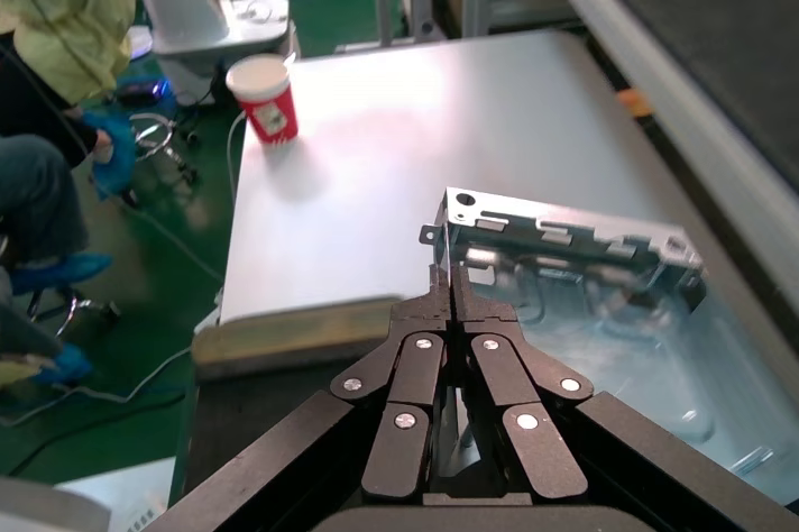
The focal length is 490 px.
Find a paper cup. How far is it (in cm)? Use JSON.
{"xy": [259, 81], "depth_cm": 65.4}
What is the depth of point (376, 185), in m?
0.650
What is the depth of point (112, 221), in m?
1.684
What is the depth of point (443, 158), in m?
0.669
